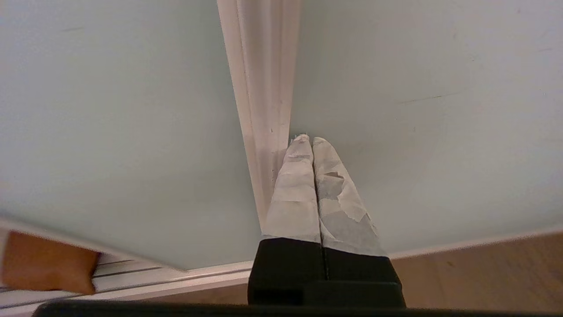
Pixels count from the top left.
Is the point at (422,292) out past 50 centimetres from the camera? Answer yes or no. Yes
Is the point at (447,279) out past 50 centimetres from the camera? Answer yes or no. Yes
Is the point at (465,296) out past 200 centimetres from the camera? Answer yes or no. No
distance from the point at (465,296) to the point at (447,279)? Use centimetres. About 6.5 centimetres
